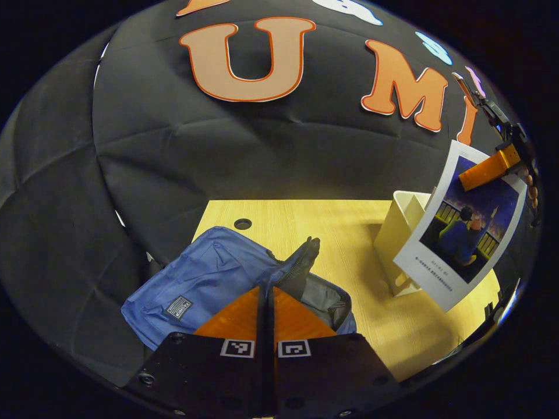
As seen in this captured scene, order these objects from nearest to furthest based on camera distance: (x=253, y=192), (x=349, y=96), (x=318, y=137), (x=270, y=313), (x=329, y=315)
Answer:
(x=270, y=313) → (x=329, y=315) → (x=349, y=96) → (x=318, y=137) → (x=253, y=192)

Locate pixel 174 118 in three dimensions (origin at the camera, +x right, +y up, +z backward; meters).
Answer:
(-0.277, 0.290, -0.396)

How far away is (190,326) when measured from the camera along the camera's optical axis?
21.7 centimetres

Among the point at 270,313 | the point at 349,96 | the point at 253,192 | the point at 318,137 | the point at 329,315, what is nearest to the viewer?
the point at 270,313

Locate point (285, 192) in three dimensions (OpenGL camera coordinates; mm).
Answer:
(23, 68, -672)

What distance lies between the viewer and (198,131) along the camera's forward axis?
0.45 m

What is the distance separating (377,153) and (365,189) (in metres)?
0.18

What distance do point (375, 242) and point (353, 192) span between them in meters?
0.25

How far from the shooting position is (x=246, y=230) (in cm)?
56.3

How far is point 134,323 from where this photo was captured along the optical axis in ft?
0.61

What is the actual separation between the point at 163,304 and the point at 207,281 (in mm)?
95

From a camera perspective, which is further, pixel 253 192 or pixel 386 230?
pixel 253 192

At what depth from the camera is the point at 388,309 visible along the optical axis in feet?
1.10

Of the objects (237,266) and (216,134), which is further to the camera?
(216,134)

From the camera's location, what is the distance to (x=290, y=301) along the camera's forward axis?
114 mm

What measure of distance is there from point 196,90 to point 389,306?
79.5 cm

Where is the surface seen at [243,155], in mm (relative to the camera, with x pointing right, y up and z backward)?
(-107, 191, -543)

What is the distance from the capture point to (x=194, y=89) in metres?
0.36

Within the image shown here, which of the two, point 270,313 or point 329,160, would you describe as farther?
point 329,160

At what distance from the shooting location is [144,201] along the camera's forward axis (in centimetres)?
52.5

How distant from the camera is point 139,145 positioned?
1.305ft

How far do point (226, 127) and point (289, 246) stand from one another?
423 mm

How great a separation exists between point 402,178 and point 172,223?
0.93m
